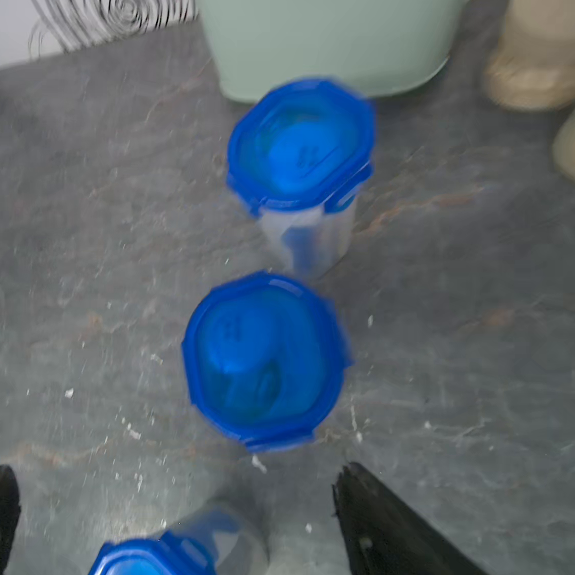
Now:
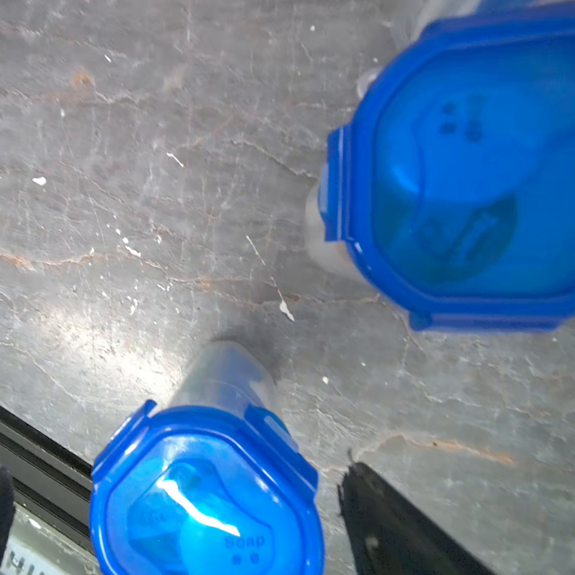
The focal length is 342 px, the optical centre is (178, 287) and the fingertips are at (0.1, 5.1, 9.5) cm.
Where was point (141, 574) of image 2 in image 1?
out of view
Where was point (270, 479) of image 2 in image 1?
out of view
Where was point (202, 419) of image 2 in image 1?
[136, 544]
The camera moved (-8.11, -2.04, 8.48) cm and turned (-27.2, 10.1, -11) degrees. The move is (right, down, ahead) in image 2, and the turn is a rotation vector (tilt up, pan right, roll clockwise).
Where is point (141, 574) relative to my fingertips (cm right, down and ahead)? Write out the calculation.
Same point in image 1: out of view, so can't triangulate
Depth by eye ≈ 12.6 cm
Right of the camera ≈ -1.4 cm
Down from the camera ≈ 9.9 cm
From the fingertips = (right, down, depth) - fingertips = (-1.4, 9.9, 12.6) - (0.1, 5.1, 9.5) = (-1.5, 4.8, 3.1) cm
Between the fingers? no
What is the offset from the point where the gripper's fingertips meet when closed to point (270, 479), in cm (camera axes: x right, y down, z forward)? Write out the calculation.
Same point in image 1: out of view, so can't triangulate
Depth by eye ≈ 11.4 cm
Right of the camera ≈ 3.1 cm
Down from the camera ≈ 6.0 cm
From the fingertips = (right, down, depth) - fingertips = (3.1, 6.0, 11.4) - (0.1, 5.1, 9.5) = (3.0, 0.9, 1.9) cm
Between the fingers? maybe
